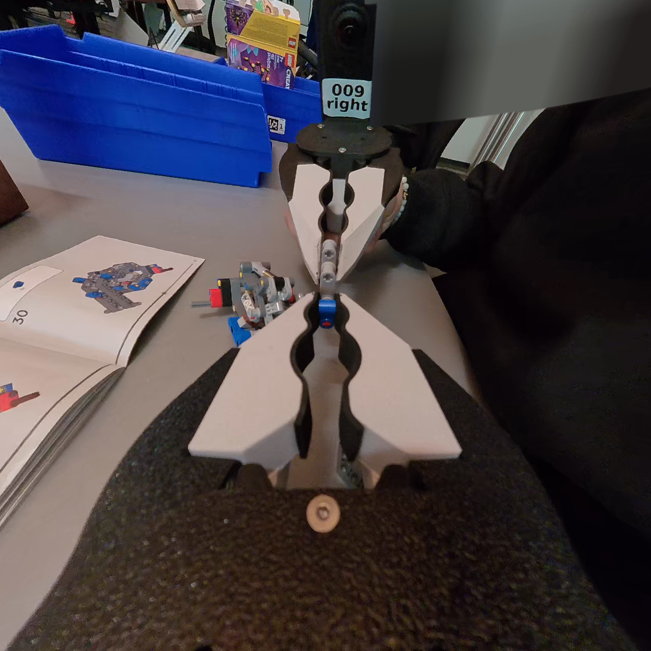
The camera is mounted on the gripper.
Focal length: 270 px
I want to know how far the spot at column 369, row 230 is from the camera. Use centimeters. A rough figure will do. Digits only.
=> 17
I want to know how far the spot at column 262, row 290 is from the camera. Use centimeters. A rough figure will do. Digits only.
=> 19
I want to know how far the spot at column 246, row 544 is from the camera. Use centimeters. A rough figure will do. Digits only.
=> 5
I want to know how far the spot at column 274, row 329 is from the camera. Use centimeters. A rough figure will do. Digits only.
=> 11
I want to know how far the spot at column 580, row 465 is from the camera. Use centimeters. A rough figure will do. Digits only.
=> 15
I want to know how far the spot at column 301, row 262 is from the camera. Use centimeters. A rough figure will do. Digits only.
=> 31
